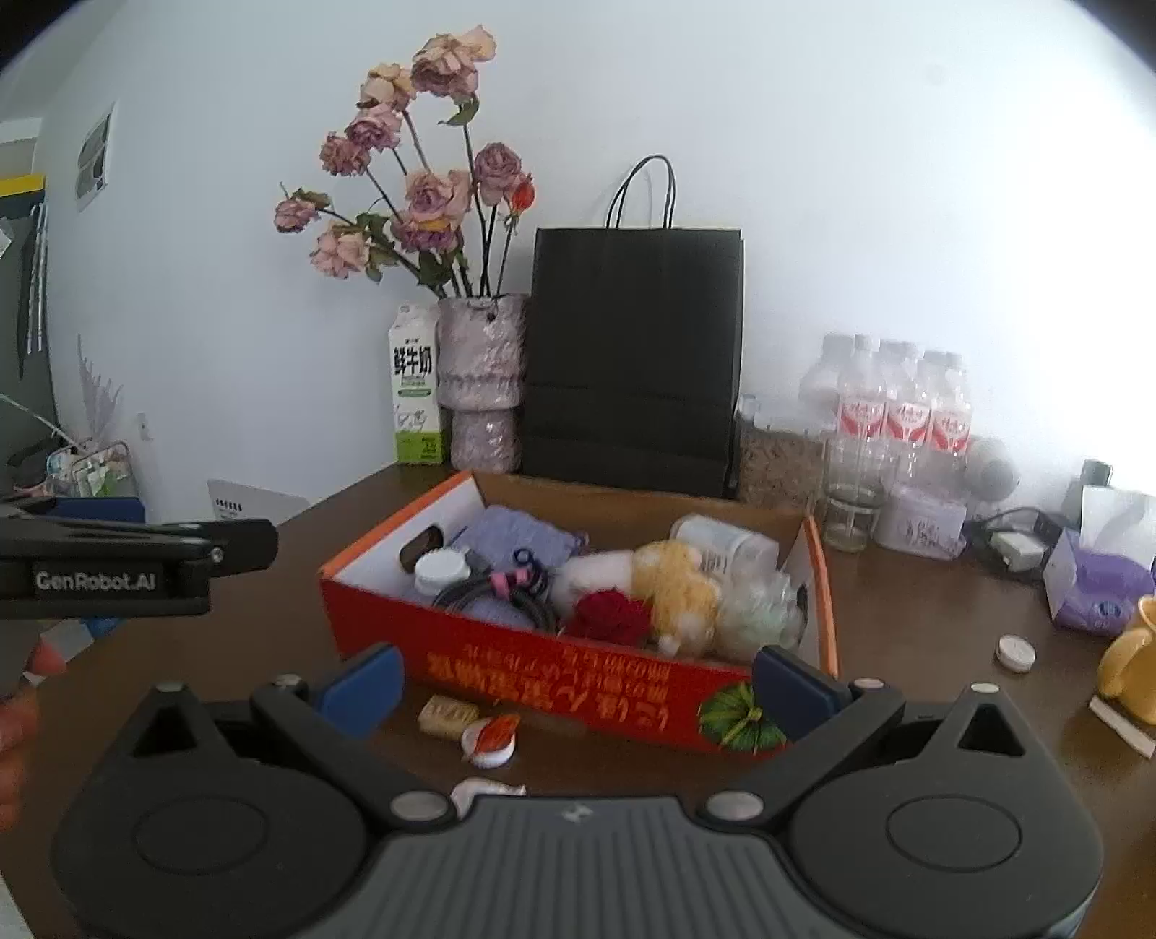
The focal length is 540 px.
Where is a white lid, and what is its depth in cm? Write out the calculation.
Location: (439, 568)
Endpoints: (414, 584), (463, 555)
Apparent size = sqrt((463 - 414)^2 + (584 - 555)^2) = 57 px
Actual size ≈ 4.2 cm
Depth = focal length * actual size / apparent size = 540 * 4.2 / 57 = 39.8 cm
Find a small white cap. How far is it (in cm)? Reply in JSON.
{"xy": [1017, 656], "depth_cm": 33.3}
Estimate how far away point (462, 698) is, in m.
0.335
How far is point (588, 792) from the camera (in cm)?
26.8
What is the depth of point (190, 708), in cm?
6.6
